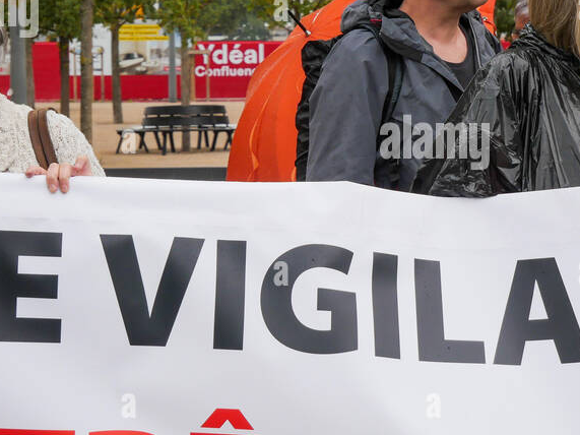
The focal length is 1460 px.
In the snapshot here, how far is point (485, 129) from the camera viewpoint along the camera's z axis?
3580 mm

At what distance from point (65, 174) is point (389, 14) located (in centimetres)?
126

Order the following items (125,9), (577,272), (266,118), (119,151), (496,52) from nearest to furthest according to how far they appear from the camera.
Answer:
(577,272) < (496,52) < (266,118) < (119,151) < (125,9)

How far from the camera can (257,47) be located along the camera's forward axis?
142ft

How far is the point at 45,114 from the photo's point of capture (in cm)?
394

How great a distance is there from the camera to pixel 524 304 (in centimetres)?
352

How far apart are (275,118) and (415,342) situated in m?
3.57

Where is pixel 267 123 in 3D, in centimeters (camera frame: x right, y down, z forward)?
(-11, -45, 705)

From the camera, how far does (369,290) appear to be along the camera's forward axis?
140 inches

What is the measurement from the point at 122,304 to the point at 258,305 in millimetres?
325

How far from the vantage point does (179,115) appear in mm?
28347

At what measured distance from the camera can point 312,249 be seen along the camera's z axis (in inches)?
142

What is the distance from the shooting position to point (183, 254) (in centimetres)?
362

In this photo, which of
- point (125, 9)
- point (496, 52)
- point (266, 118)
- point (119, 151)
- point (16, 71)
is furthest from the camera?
point (125, 9)

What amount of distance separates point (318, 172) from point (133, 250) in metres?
0.73

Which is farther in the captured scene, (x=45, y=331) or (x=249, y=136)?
(x=249, y=136)

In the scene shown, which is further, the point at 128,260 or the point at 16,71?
the point at 16,71

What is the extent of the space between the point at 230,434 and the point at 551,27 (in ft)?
4.14

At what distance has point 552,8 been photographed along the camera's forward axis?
11.8 feet

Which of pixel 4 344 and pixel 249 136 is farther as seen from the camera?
pixel 249 136

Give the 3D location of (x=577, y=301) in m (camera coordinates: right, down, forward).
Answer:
(0.70, 0.20, 3.51)

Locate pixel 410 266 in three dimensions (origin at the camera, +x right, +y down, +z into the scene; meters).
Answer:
(0.30, 0.12, 3.58)

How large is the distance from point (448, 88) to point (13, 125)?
4.16 ft
